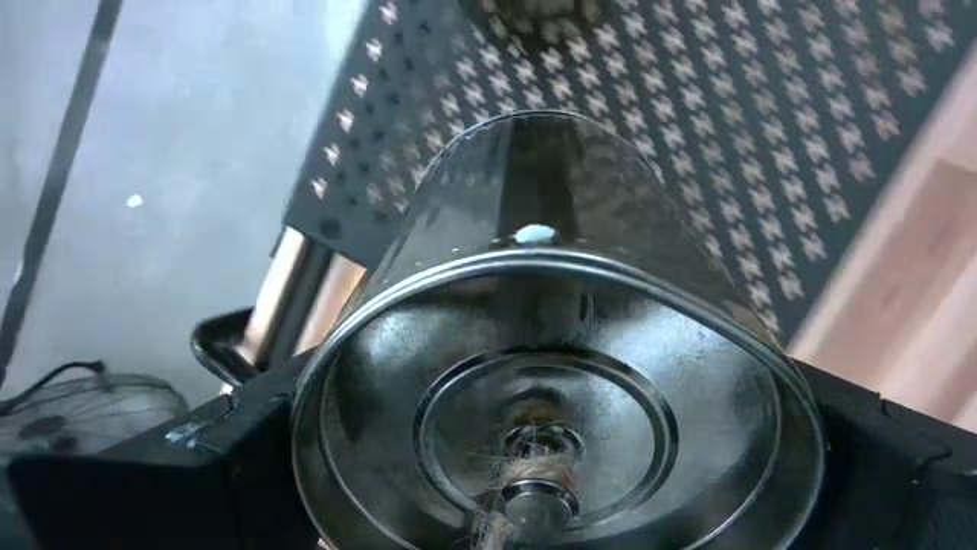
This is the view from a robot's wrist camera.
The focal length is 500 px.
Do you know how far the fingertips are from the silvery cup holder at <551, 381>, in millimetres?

Approximately 27 millimetres

